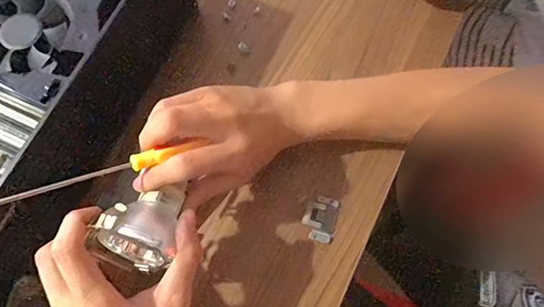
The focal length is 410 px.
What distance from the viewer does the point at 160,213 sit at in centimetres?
28.4

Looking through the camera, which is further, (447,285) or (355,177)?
(447,285)

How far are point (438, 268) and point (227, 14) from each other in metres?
0.43

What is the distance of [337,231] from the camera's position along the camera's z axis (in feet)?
1.19

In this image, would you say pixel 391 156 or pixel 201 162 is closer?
pixel 201 162

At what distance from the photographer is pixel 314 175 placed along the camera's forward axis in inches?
14.90

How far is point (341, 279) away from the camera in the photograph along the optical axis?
358 mm

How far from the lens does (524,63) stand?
26.17 inches

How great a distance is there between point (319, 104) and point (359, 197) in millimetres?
95

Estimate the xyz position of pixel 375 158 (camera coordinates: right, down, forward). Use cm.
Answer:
(9.7, 0.4, 38.6)

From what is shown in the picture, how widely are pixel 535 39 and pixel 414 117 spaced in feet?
1.37

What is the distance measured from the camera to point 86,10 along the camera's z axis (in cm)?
34.2

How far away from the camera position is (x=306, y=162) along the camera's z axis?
38.2 cm

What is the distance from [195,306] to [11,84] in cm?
23.1

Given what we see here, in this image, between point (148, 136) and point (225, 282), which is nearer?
point (148, 136)

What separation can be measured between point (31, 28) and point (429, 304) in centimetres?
54.8

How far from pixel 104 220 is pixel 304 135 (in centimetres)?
17.0

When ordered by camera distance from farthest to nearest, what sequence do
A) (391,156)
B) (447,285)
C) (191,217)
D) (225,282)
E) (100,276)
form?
1. (447,285)
2. (391,156)
3. (225,282)
4. (191,217)
5. (100,276)

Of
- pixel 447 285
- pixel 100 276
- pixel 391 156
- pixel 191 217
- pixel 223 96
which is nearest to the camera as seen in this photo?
pixel 100 276

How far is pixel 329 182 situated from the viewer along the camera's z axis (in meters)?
0.38

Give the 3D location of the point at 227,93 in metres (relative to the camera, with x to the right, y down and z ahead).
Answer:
(-0.035, -0.047, 0.323)

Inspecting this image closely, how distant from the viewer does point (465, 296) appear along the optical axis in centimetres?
54.0

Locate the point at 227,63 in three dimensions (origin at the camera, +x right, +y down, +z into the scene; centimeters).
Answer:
(-5.0, -10.0, 45.6)
